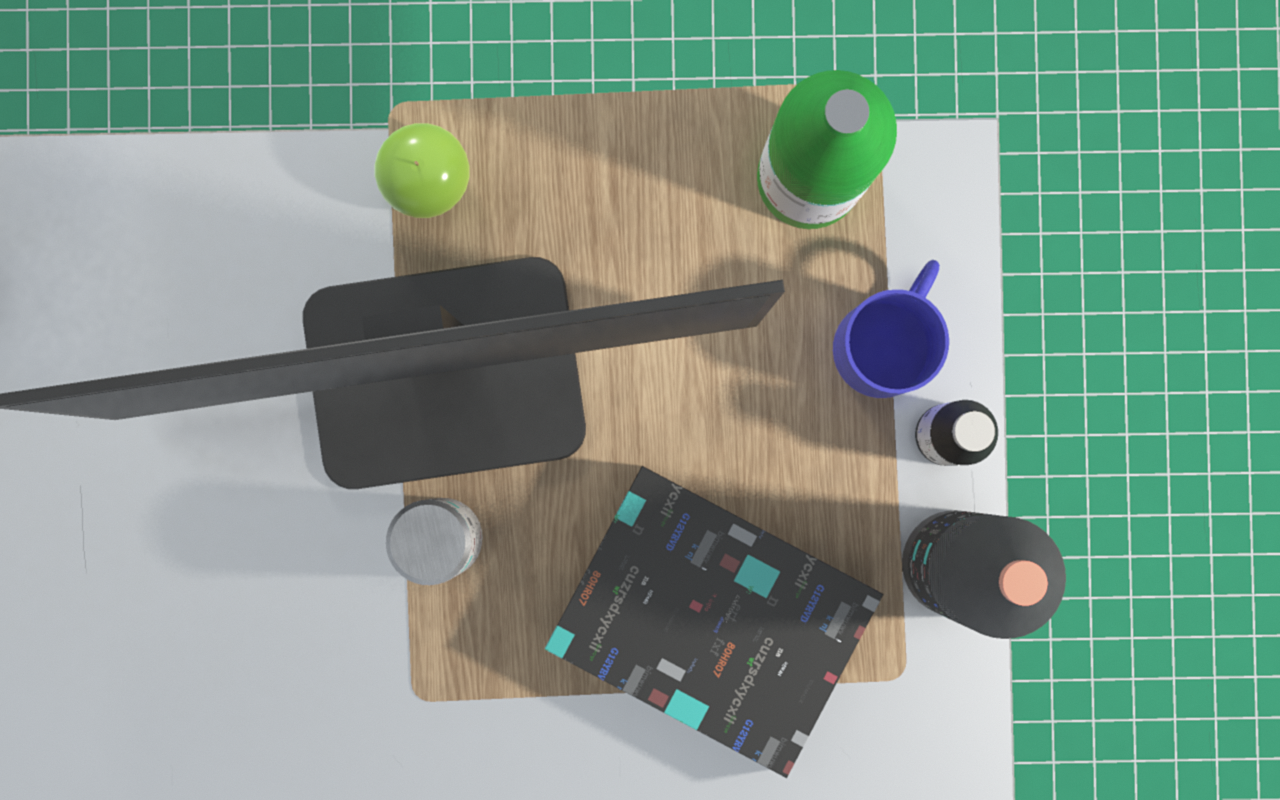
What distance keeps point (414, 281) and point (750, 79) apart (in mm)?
868

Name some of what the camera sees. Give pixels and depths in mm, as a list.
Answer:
- bottle [957,433]: 1561 mm

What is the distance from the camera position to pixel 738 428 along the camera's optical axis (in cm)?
170.7

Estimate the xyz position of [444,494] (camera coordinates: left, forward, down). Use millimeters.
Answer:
(162, 1705, 78)

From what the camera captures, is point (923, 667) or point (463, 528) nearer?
point (463, 528)

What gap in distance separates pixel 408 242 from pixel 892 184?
1.335 ft

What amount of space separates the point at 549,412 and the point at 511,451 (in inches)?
1.77

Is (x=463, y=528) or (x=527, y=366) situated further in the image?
(x=527, y=366)

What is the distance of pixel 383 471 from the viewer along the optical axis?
5.563 ft

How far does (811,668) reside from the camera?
1.641 m

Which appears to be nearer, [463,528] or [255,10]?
[463,528]

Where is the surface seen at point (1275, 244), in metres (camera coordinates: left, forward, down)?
(-0.758, 2.450, -0.185)

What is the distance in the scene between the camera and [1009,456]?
2.441 m

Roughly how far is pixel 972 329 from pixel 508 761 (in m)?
0.526

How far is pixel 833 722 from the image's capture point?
170.0 centimetres

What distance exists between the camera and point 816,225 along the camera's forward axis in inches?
66.45

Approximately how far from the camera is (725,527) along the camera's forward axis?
64.74 inches

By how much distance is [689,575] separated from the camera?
164.3 cm
